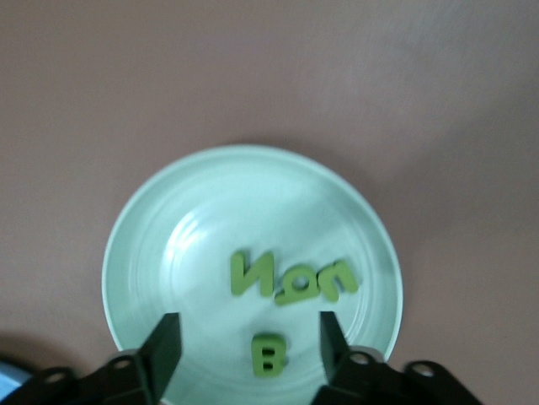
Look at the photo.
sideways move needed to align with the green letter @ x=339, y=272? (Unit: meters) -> Best guess: 0.061 meters right.
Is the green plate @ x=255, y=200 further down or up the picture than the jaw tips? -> The green plate @ x=255, y=200 is further up in the picture.
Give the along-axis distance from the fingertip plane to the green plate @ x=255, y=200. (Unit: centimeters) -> That'd be 8.2 centimeters.
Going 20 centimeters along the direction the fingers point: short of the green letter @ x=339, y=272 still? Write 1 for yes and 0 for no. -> 0
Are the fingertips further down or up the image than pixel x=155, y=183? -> In the image, the fingertips appear further down.
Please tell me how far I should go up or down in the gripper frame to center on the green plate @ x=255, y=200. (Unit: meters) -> It's 0.053 meters up in the gripper's frame.
